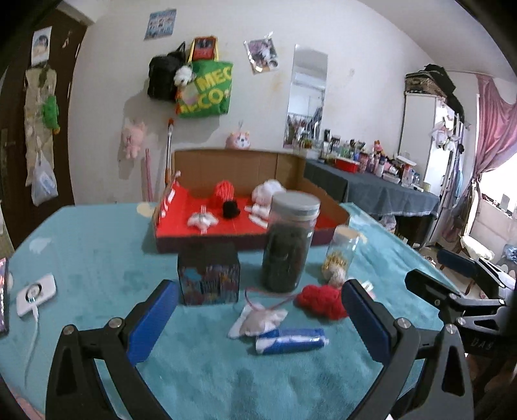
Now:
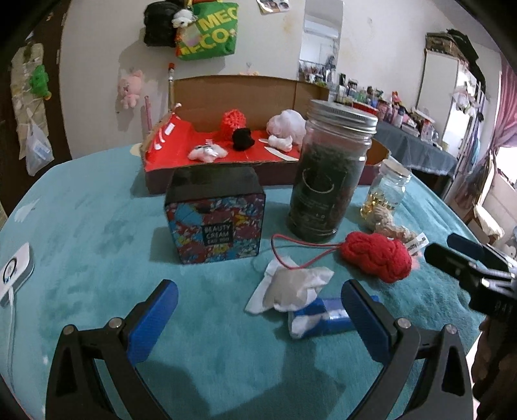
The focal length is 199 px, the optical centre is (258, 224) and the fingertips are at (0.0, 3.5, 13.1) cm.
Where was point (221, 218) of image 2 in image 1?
[212, 277]
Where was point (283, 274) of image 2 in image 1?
[253, 314]
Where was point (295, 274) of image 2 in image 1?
[259, 313]
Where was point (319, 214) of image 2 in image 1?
[280, 275]
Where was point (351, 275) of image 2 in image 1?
[305, 315]
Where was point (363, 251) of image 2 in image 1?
[312, 299]
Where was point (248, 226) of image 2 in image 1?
[230, 283]
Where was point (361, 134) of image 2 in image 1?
[305, 220]
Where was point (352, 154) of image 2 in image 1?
[301, 233]
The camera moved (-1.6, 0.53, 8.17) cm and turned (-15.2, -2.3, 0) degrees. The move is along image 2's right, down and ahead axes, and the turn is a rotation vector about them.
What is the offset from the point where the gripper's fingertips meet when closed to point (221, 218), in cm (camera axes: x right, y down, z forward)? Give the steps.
Same point in image 1: (212, 277)
Lens distortion: small
Without the rotation = (212, 277) rotated by (15.2, 2.3, 0) degrees = (222, 223)
Disparity in y = 223 - 218 = 5 px, too small to triangulate
Estimated depth: about 13.4 cm
Right of the camera = (x - centre x) * depth / focal length = (221 - 258) * 13.4 / 199 = -2.5 cm
Down from the camera = (y - centre y) * depth / focal length = (218 - 224) * 13.4 / 199 = -0.4 cm
From the fingertips = (right, down, depth) - fingertips = (-2.5, -0.4, 13.4) - (0.0, 3.5, 13.1) = (-2.5, -3.9, 0.3) cm
Would the fingertips close on that exact spot? no
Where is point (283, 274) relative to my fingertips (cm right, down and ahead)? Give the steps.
Same point in image 1: (253, 314)
Lens distortion: too large to triangulate
Estimated depth: about 14.3 cm
Right of the camera = (x - centre x) * depth / focal length = (283 - 258) * 14.3 / 199 = 1.8 cm
Down from the camera = (y - centre y) * depth / focal length = (274 - 224) * 14.3 / 199 = 3.6 cm
From the fingertips = (right, down, depth) - fingertips = (1.8, 3.6, 14.3) - (0.0, 3.5, 13.1) = (1.8, 0.1, 1.2) cm
Would the fingertips close on that exact spot? maybe
